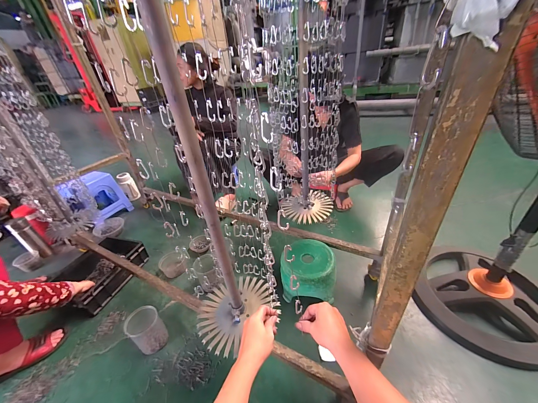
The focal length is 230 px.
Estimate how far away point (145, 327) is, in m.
0.75
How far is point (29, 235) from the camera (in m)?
1.20
